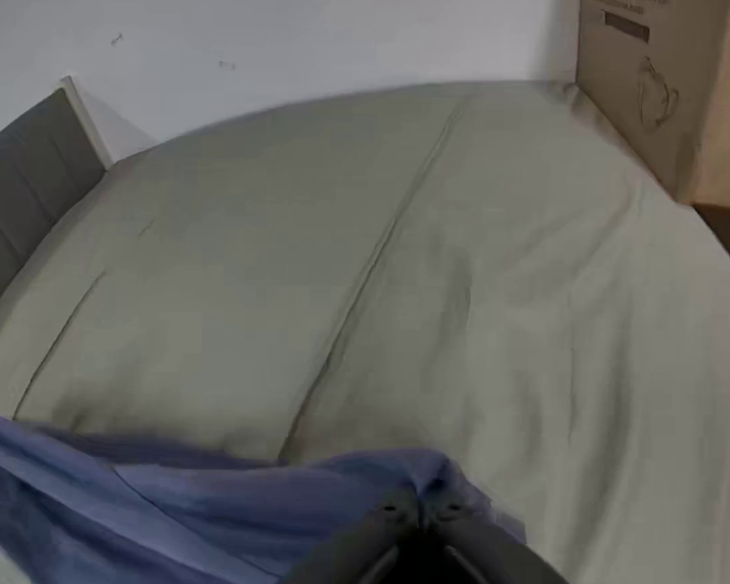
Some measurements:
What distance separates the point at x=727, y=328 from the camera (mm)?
approx. 260 millimetres
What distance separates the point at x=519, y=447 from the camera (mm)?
approx. 249 millimetres
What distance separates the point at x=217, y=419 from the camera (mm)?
approx. 326 millimetres
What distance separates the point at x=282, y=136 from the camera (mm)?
approx. 794 millimetres
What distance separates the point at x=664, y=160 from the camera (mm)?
approx. 437 millimetres
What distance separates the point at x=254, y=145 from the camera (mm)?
approx. 793 millimetres
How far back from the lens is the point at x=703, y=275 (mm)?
approx. 311 millimetres
